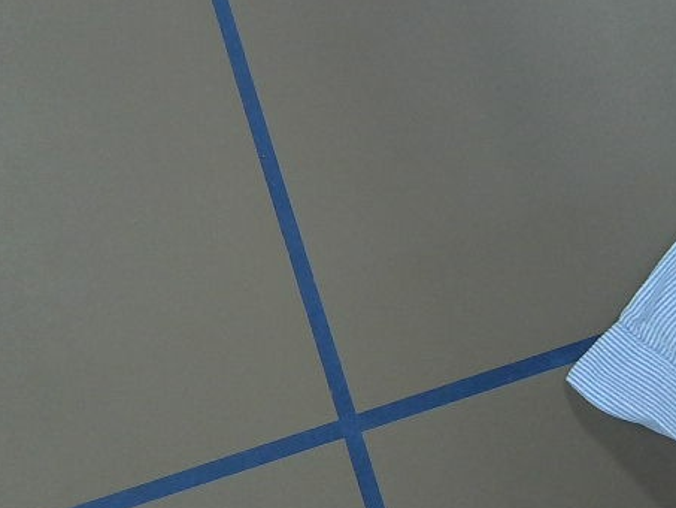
1. Find the distance between point column 48, row 41 and the camera. A rough figure will do.
439 millimeters
2. What's the depth to point column 39, row 211? A rough figure will do.
415 millimeters
3. For this image, determine the depth of point column 160, row 384. A rough figure will do.
388 millimeters
4. depth from camera for point column 449, row 111
A rough figure will do.
411 millimeters
5. Estimate how far from the lens point column 649, row 308 is. A rough figure will do.
374 millimeters
6. I'd like the distance from the camera to point column 148, row 327. A rough figure will do.
396 millimeters
7. So how far away from us is point column 76, row 275 in this picture? A rough figure will do.
405 millimeters
8. Say how far point column 649, row 308 is from point column 449, row 111. A rough figure will do.
158 millimeters
